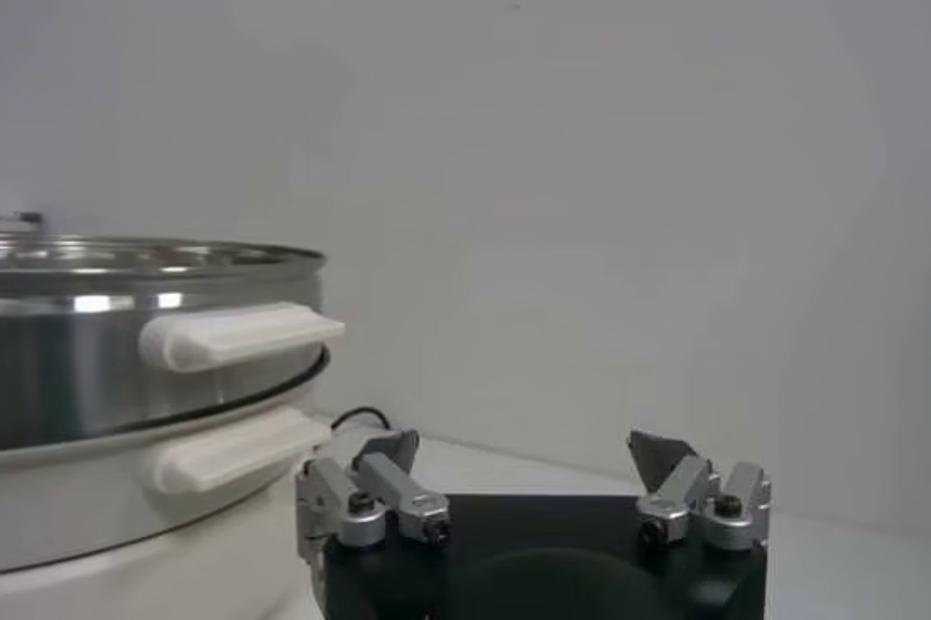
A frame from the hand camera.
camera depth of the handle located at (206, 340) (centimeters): 24
